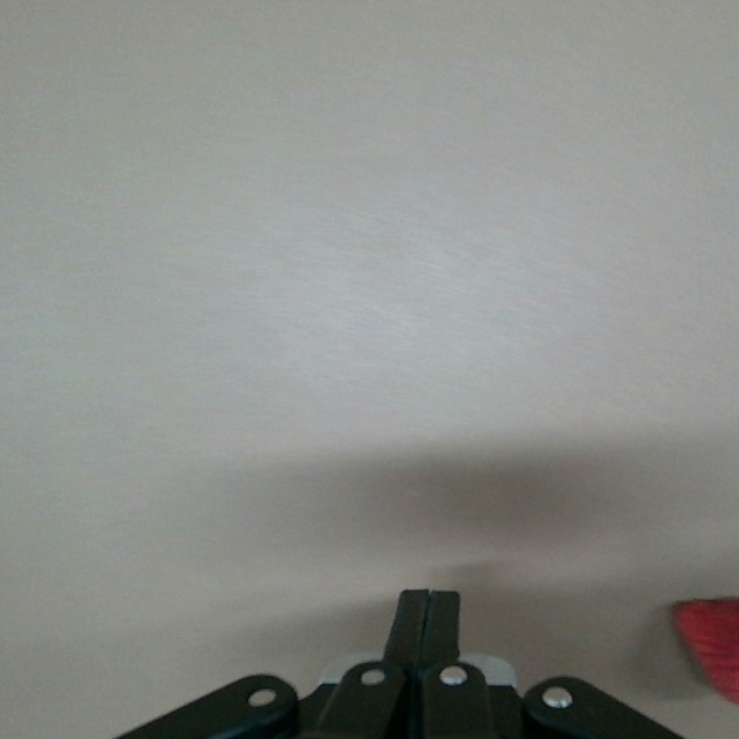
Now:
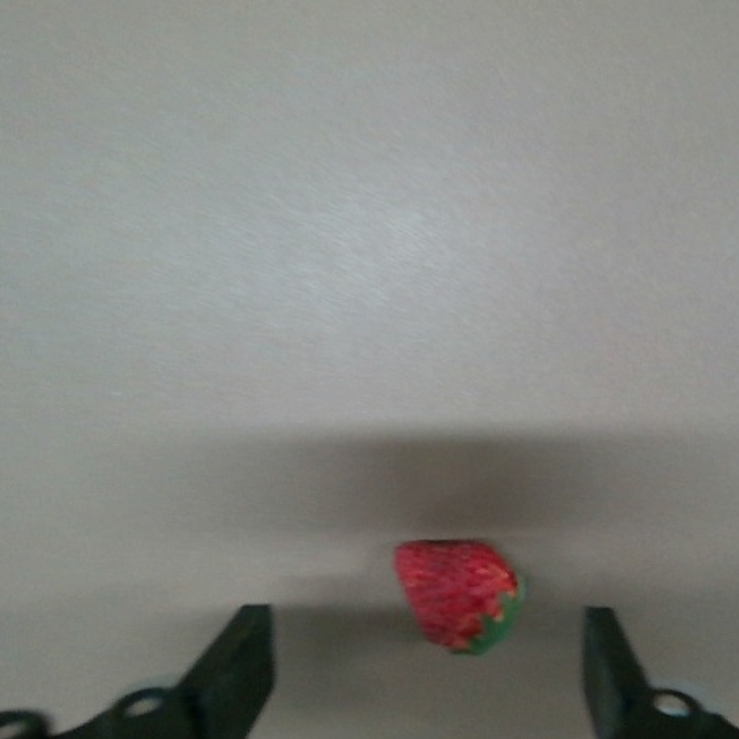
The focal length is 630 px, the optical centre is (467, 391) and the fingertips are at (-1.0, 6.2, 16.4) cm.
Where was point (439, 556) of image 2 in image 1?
[726, 626]
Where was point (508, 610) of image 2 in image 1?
out of view
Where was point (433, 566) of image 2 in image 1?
[721, 635]
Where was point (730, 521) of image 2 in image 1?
out of view
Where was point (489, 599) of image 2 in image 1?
out of view
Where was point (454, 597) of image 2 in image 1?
out of view
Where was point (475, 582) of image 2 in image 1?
out of view
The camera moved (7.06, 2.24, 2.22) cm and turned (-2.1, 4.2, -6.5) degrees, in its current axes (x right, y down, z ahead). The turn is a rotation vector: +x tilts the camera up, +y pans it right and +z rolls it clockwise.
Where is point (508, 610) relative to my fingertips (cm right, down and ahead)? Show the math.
In image 1: out of view, so can't triangulate
Depth ≈ 17.8 cm
Right of the camera = (x - centre x) · depth / focal length = (508 - 467) · 17.8 / 630 = 1.2 cm
Down from the camera = (y - centre y) · depth / focal length = (610 - 391) · 17.8 / 630 = 6.2 cm
Offset = (right, down, depth) - fingertips = (1.2, 6.2, 17.8) - (-1.0, 6.2, 16.4) = (2.2, 0.0, 1.4) cm
Would closing now pinch that exact spot? maybe
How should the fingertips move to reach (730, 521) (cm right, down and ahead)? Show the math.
In image 1: out of view, so can't triangulate
Depth ≈ 19.9 cm
Right of the camera = (x - centre x) · depth / focal length = (730 - 467) · 19.9 / 630 = 8.3 cm
Down from the camera = (y - centre y) · depth / focal length = (521 - 391) · 19.9 / 630 = 4.1 cm
Offset = (right, down, depth) - fingertips = (8.3, 4.1, 19.9) - (-1.0, 6.2, 16.4) = (9.3, -2.1, 3.5) cm
Would closing now pinch that exact spot? no
